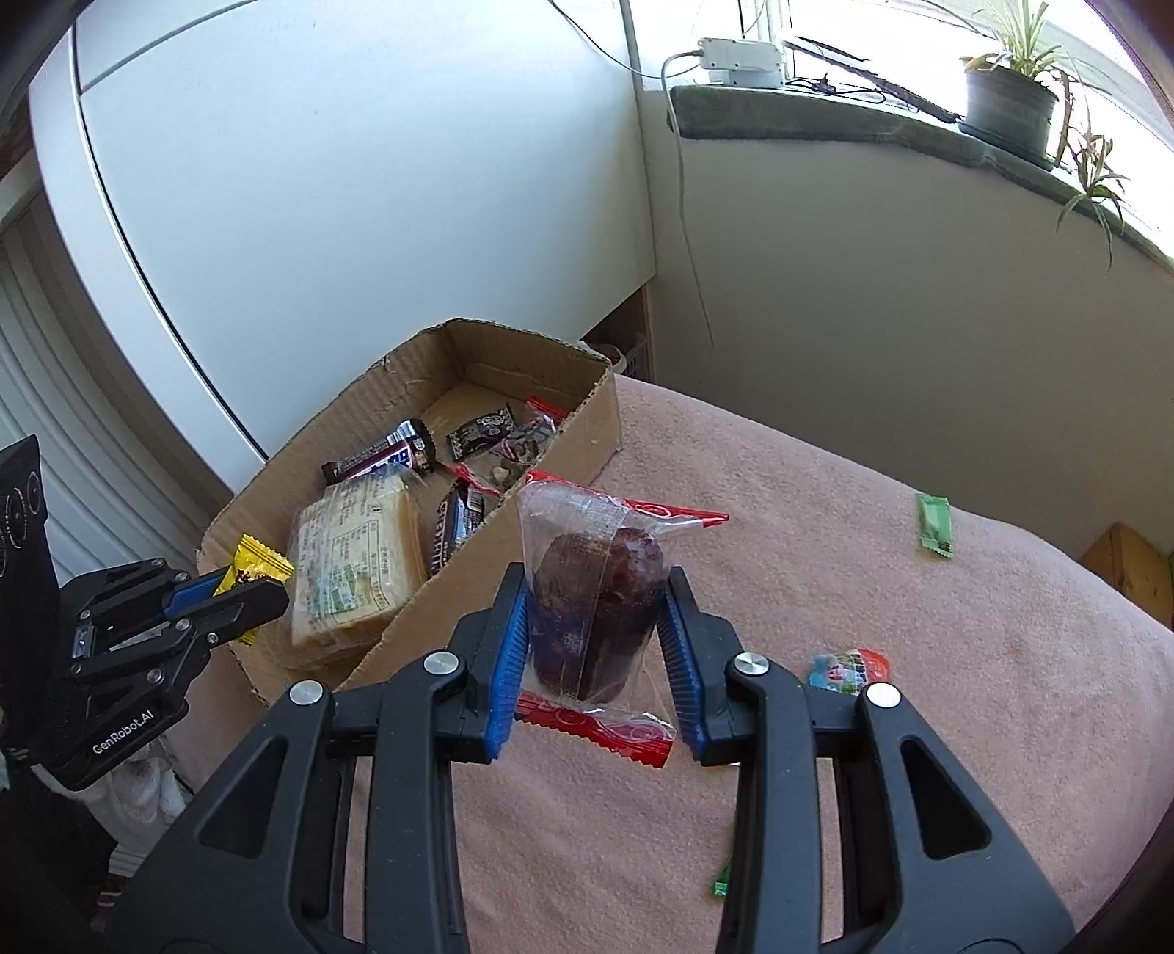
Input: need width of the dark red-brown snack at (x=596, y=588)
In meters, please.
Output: 0.029 meters
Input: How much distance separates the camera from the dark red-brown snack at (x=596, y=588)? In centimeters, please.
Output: 9.6 centimeters
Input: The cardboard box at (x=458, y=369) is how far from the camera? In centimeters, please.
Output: 35.6 centimeters
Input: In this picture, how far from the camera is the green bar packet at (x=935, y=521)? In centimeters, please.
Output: 21.0 centimeters
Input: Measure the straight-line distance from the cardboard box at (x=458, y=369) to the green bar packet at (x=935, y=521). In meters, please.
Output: 0.364 meters
